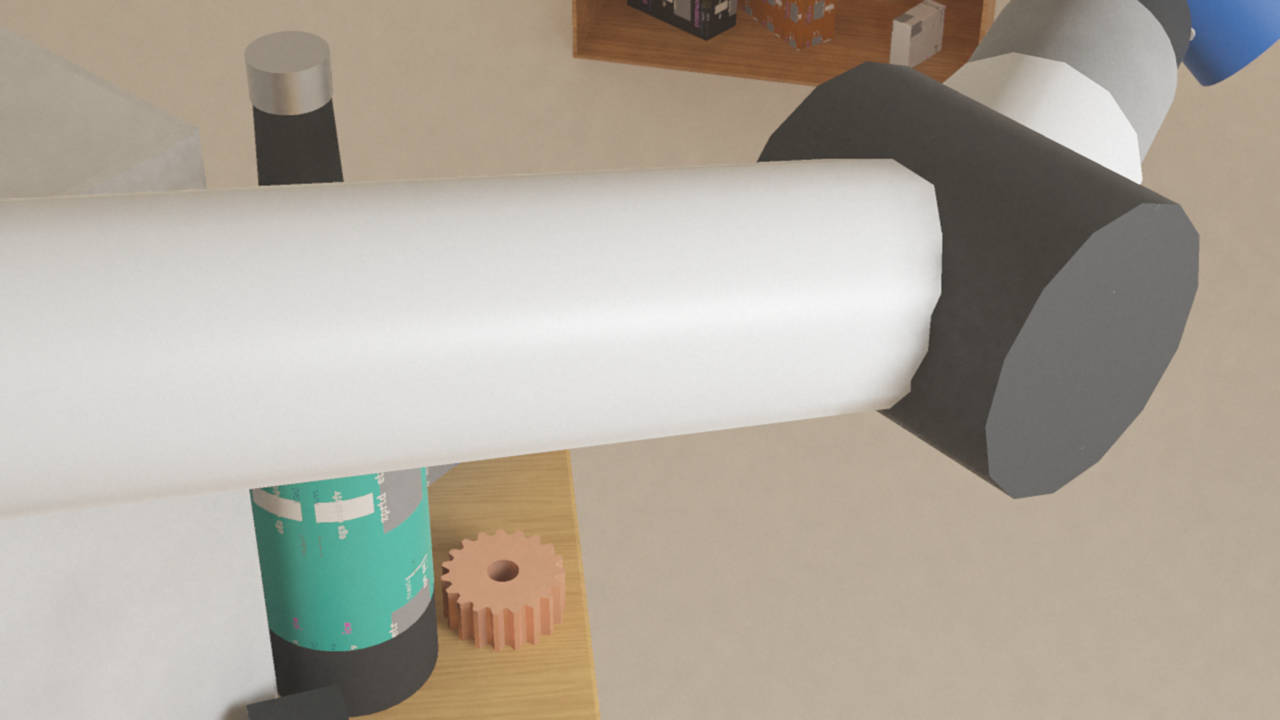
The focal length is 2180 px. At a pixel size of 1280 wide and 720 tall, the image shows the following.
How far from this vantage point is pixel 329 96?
0.78m

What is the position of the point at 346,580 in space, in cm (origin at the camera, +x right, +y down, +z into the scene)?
(-11.8, 8.9, 87.6)

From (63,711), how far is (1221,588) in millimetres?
1571

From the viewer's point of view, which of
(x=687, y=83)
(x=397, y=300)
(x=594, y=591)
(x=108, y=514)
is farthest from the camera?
(x=687, y=83)

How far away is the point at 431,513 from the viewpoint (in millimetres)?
1027

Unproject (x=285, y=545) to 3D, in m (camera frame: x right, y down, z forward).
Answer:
(-0.141, 0.074, 0.868)

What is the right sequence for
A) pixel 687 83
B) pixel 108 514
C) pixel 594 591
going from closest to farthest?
pixel 108 514 → pixel 594 591 → pixel 687 83

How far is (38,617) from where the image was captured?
0.77 meters

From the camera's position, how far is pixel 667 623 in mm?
2115

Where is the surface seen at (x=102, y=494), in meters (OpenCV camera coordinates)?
(-0.120, 0.030, 0.485)

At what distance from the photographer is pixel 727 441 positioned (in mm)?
2333

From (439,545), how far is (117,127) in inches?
12.93

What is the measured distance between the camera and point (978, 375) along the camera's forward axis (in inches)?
22.82

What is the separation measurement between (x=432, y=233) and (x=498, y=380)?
0.126 ft

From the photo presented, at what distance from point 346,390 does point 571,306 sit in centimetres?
6.1

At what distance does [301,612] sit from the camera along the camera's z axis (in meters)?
0.89

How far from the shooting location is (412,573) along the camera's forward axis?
0.90 m

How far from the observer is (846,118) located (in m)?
0.62

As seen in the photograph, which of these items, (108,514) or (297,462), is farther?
(108,514)

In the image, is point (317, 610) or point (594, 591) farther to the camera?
point (594, 591)

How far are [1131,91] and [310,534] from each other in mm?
370

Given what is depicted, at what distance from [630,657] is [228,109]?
1.13m

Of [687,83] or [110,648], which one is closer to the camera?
[110,648]
